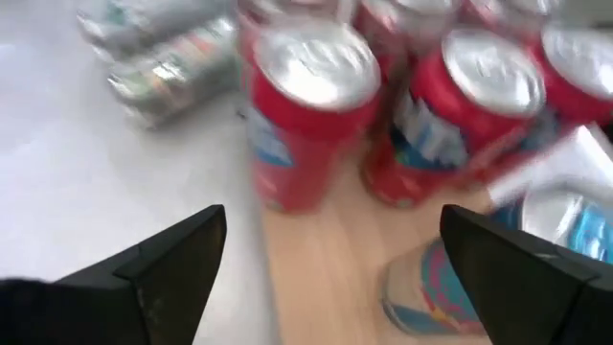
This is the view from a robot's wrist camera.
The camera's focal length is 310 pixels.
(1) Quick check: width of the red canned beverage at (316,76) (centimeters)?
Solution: 5.3 centimeters.
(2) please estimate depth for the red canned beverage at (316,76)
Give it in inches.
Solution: 5.2 inches.
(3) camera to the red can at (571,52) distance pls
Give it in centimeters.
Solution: 17.7 centimeters.
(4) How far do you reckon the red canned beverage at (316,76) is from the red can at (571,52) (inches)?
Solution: 6.2 inches.
